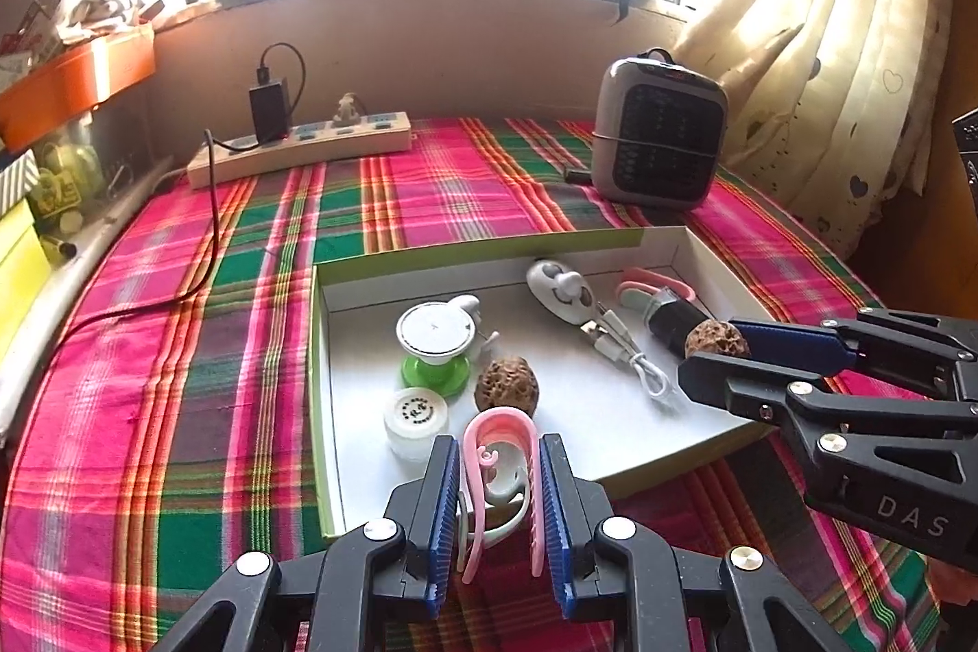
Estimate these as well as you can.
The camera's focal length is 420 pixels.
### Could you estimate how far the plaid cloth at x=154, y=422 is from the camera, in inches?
6.6

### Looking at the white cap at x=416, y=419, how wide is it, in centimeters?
2.6

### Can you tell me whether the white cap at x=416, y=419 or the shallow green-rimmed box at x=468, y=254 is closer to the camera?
white cap

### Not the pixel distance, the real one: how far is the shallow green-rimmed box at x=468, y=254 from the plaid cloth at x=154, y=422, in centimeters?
19.9

